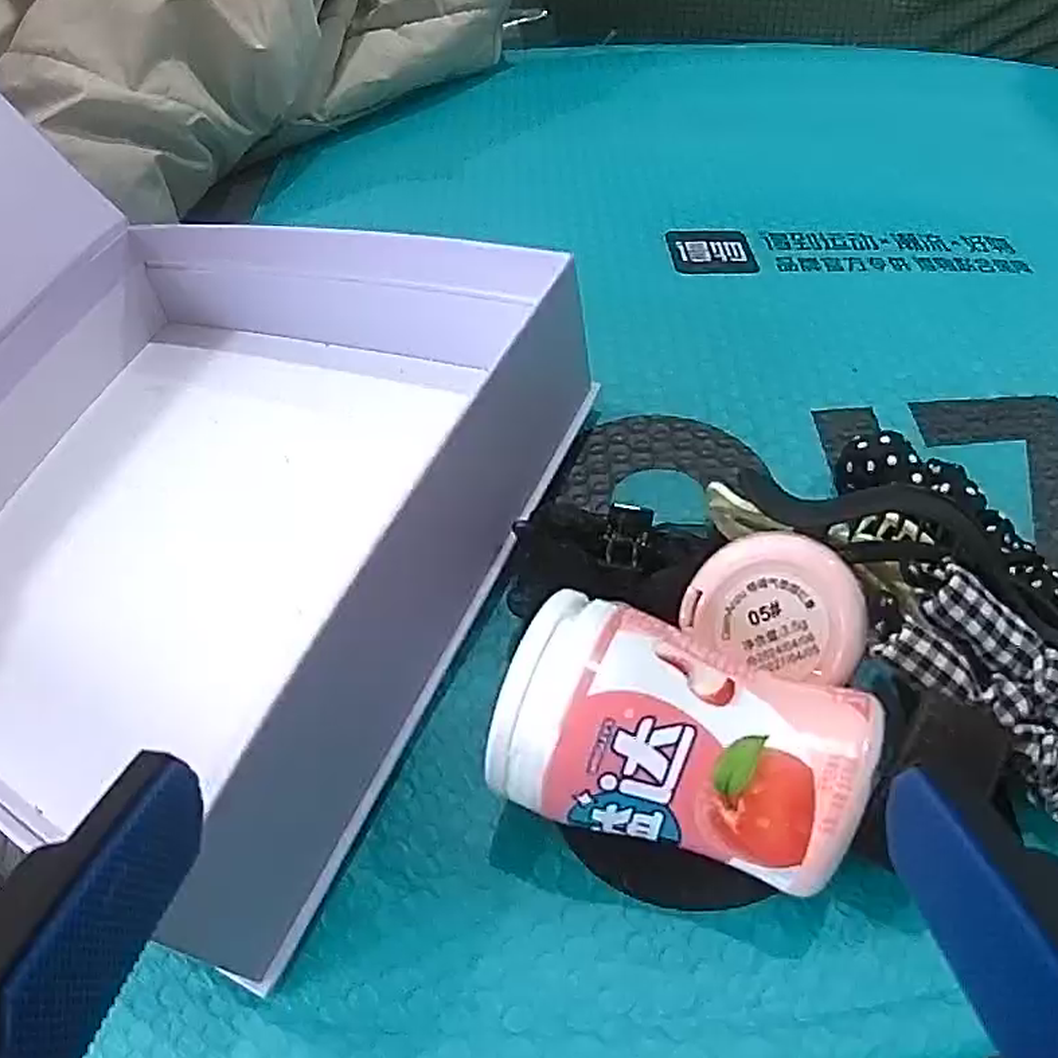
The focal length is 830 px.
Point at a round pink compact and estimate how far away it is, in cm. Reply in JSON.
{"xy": [773, 615], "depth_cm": 20.5}
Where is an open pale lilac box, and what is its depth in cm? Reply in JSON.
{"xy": [199, 511], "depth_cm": 28.0}
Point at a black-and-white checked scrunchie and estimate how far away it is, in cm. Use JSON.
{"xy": [1033, 699], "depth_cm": 18.5}
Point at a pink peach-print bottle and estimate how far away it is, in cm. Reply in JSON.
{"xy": [683, 740], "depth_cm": 16.7}
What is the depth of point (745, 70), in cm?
51.8
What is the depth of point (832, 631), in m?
0.200
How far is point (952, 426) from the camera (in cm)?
28.5
